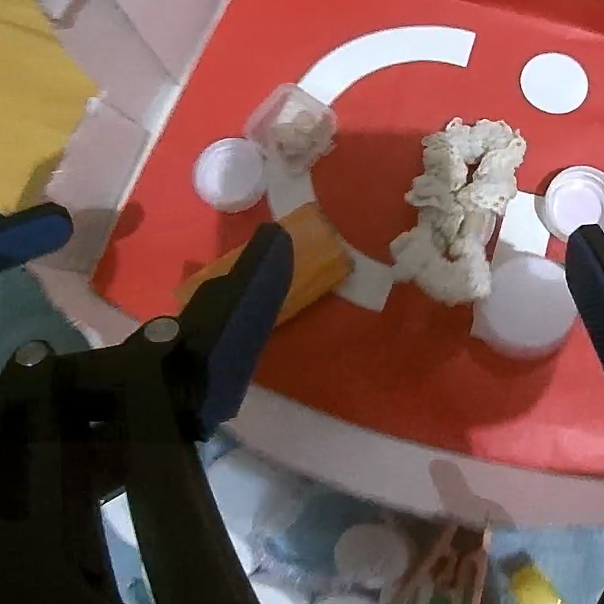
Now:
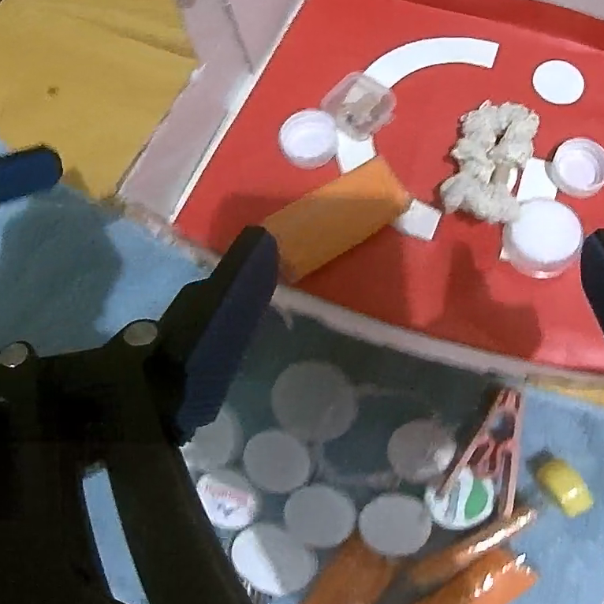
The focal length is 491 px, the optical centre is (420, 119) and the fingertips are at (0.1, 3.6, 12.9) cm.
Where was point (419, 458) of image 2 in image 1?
[371, 564]
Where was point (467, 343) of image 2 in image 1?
[425, 443]
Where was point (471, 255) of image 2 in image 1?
[432, 331]
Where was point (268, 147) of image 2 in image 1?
[183, 187]
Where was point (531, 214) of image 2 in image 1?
[511, 278]
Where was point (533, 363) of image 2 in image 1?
[507, 466]
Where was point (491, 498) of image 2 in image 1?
out of view
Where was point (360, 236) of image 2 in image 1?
[294, 307]
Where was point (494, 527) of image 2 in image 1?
out of view
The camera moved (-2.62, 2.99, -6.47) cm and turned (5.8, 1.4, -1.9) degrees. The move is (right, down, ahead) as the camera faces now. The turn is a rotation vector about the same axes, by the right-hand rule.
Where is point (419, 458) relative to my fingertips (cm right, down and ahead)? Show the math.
Same point in image 1: (371, 564)
Lens distortion: too large to triangulate
Depth by eye ≈ 17.8 cm
Right of the camera ≈ 0.0 cm
Down from the camera ≈ 14.9 cm
Offset = (right, down, depth) − fingertips = (0.0, 14.9, 17.8) − (0.1, 3.6, 12.9) = (-0.1, 11.3, 4.9) cm
Between the fingers? no
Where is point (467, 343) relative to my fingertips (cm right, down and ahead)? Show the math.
Same point in image 1: (425, 443)
Lens distortion: too large to triangulate
Depth by eye ≈ 20.0 cm
Right of the camera ≈ 2.1 cm
Down from the camera ≈ 9.9 cm
Offset = (right, down, depth) − fingertips = (2.1, 9.9, 20.0) − (0.1, 3.6, 12.9) = (2.0, 6.3, 7.1) cm
Between the fingers? no
